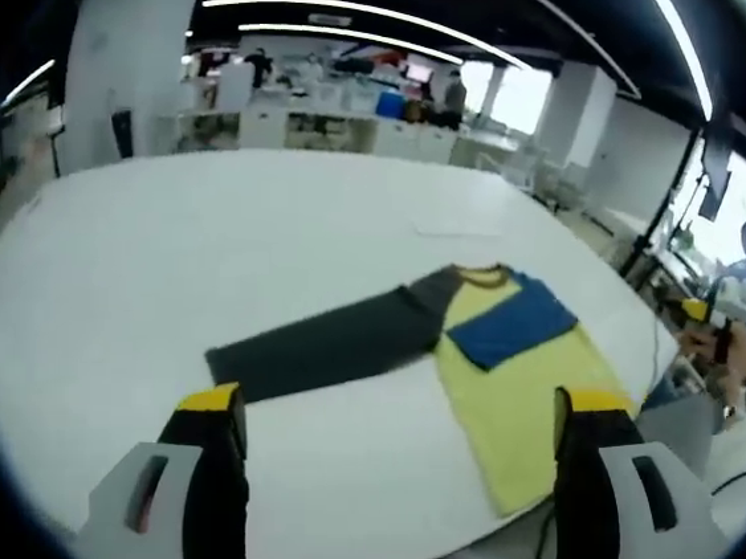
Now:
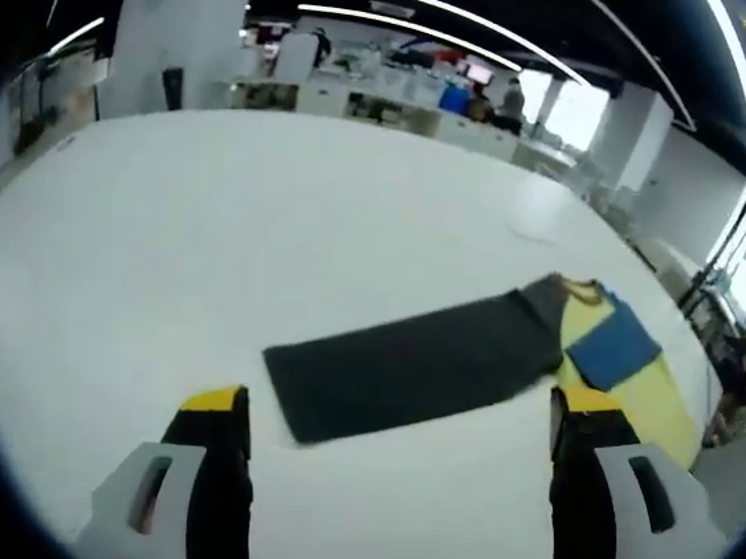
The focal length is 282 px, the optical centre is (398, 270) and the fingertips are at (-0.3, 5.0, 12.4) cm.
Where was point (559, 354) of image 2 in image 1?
[438, 335]
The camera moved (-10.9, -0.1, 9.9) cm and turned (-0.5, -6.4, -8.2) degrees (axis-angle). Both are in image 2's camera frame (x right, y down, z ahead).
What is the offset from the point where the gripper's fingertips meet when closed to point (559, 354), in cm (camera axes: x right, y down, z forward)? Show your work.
In image 1: (438, 335)
Lens distortion: too large to triangulate
Depth by eye ≈ 29.1 cm
Right of the camera ≈ 19.6 cm
Down from the camera ≈ 10.2 cm
From the fingertips = (right, down, depth) - fingertips = (19.6, 10.2, 29.1) - (-0.3, 5.0, 12.4) = (19.9, 5.2, 16.7) cm
Between the fingers? no
